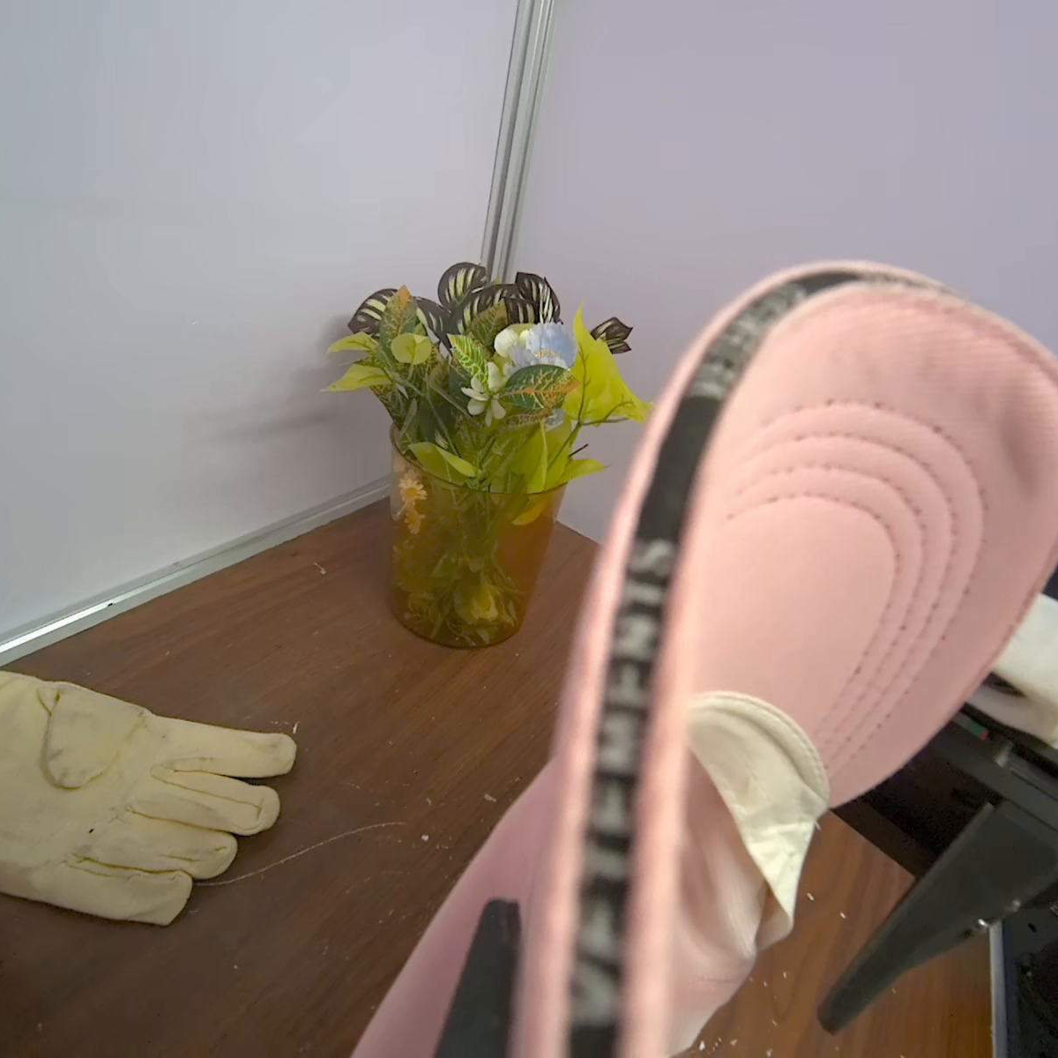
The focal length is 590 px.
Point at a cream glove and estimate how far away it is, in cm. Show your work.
Position in the image: (99, 809)
Endpoints: (54, 904), (103, 695)
Size in the image = sqrt((103 - 54)^2 + (904 - 695)^2) = 215 px
Actual size: about 13.3 cm
Distance from the camera = focal length * actual size / size in the image = 590 * 13.3 / 215 = 36.5 cm
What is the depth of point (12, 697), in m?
0.412
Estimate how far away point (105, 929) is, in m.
0.333
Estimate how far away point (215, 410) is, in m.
0.527
